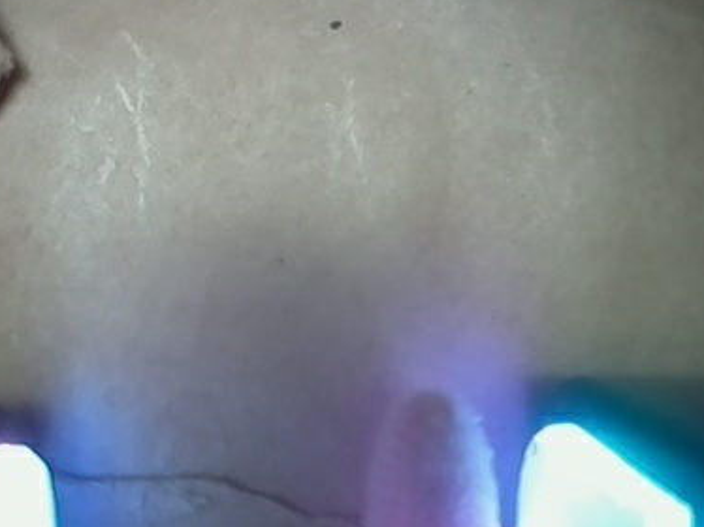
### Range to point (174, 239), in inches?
Estimated at 3.4 in.

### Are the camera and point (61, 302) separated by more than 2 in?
yes

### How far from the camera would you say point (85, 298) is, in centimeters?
8.3 cm, roughly.

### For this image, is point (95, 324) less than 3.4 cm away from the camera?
no

